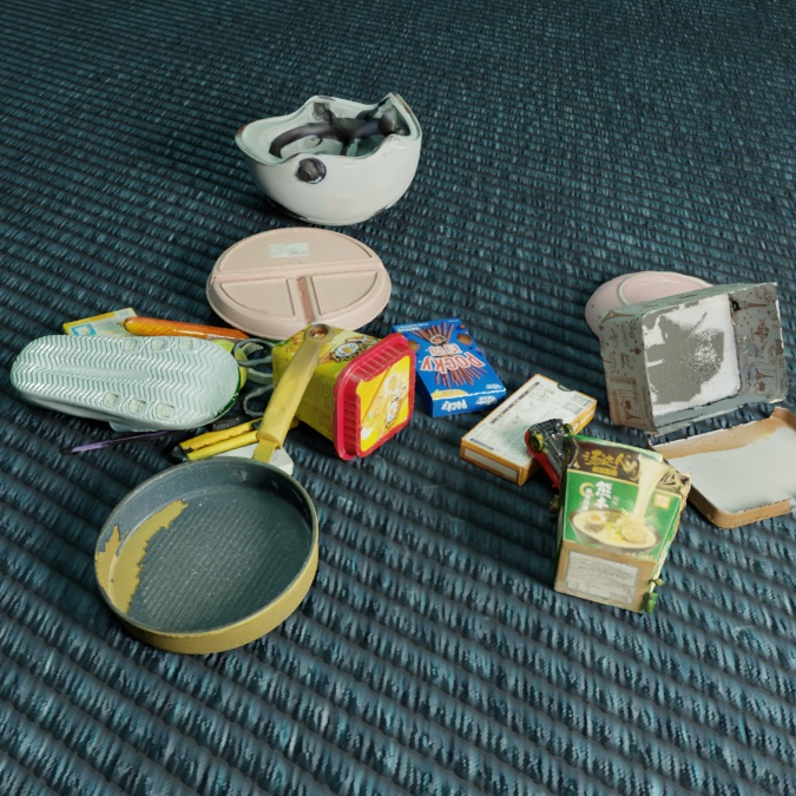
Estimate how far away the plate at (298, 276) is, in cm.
133.7
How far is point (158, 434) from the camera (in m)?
1.13
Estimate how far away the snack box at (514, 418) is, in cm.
113.2
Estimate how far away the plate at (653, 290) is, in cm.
131.3
